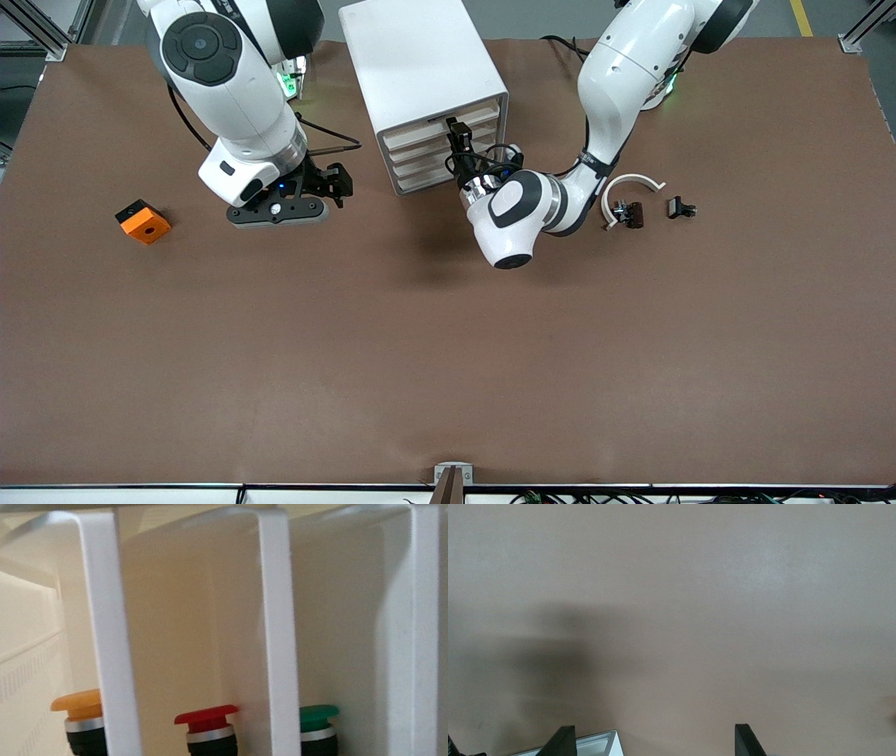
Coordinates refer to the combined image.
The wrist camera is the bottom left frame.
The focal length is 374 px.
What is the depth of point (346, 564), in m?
0.21
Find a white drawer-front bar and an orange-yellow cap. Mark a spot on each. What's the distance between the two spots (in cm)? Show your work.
White drawer-front bar: at (112, 658), depth: about 12.9 cm
Orange-yellow cap: at (79, 704), depth: about 19.0 cm
Gap across the image: about 3.6 cm
Depth gap = 19.0 - 12.9 = 6.1 cm
Distance = sqrt(gap across the image^2 + depth gap^2) = sqrt(3.6^2 + 6.1^2) = 7.1 cm
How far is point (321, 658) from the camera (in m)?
0.25
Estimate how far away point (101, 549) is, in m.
0.13
